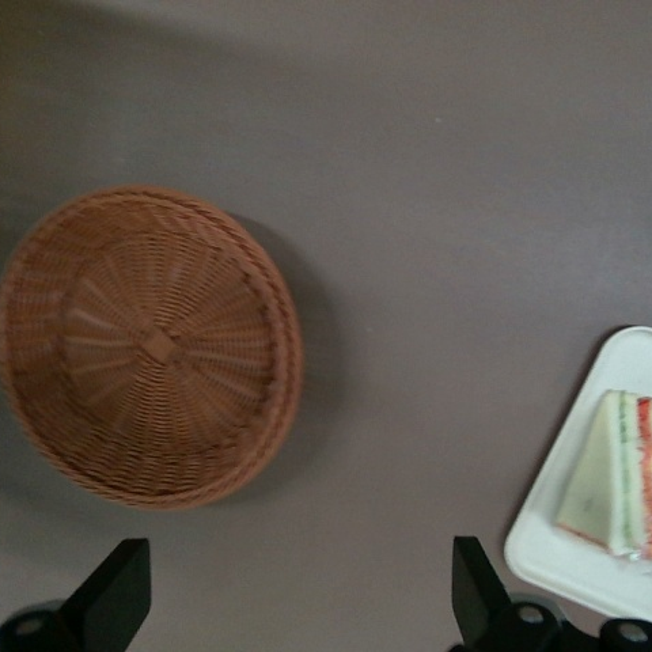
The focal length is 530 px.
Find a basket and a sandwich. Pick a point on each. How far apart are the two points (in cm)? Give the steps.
Basket: pixel (147, 347), depth ≈ 50.9 cm
Sandwich: pixel (618, 476), depth ≈ 46.7 cm
Offset in the image plane ≈ 45.2 cm
Depth offset = 50.9 - 46.7 = 4.2 cm
Straight-line distance = √(offset in the image plane² + depth offset²) = √(45.2² + 4.2²) = 45.4 cm
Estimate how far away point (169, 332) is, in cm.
50.6
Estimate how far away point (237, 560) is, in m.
0.535
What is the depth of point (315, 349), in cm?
50.3
